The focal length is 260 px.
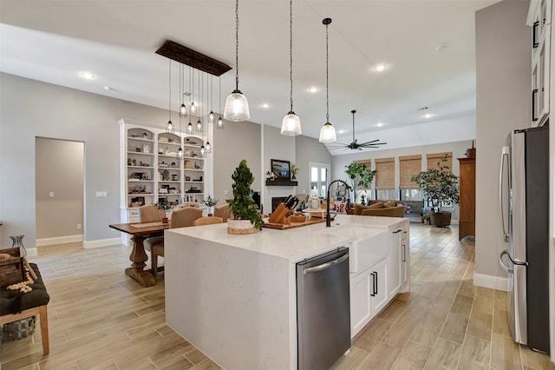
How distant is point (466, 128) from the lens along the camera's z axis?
26.8 ft

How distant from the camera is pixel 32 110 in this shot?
4.83 metres

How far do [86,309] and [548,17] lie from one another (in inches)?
190

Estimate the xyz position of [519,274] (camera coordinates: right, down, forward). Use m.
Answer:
(1.82, 0.67, 1.92)

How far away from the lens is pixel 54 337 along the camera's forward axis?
2.16m

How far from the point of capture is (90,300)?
2.87 metres

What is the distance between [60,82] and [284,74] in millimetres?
4330

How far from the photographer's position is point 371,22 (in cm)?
316

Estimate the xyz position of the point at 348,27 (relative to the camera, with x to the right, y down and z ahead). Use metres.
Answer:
(0.90, -2.01, 3.26)

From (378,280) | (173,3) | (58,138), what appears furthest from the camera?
(58,138)

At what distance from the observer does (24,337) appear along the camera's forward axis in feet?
7.04

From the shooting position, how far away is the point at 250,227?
2.06 m

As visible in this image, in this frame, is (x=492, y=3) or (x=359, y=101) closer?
(x=492, y=3)

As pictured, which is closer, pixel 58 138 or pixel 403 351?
pixel 403 351

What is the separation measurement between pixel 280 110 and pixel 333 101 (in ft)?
4.67

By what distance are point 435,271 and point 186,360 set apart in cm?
345

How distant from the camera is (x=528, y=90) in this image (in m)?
2.77

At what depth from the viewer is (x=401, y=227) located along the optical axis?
2.79m

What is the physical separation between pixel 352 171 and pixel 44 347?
900 centimetres

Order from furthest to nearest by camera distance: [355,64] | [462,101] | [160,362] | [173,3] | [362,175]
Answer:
1. [362,175]
2. [462,101]
3. [355,64]
4. [173,3]
5. [160,362]

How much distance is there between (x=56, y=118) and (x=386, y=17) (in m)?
6.08

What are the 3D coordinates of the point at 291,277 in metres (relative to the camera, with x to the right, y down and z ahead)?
(0.08, 0.49, 1.37)

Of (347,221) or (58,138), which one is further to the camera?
(58,138)
